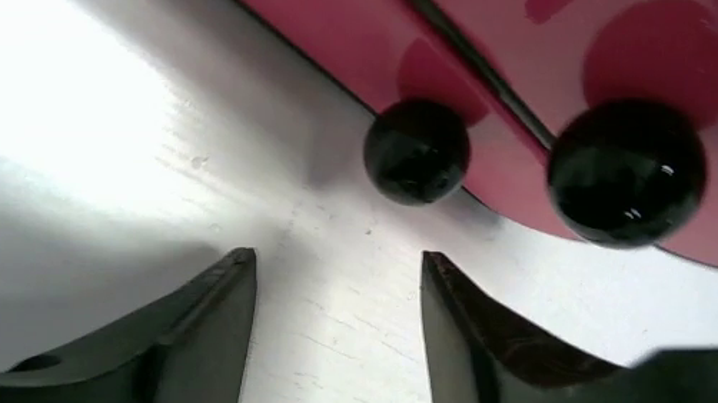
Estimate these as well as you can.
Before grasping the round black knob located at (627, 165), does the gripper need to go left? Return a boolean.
false
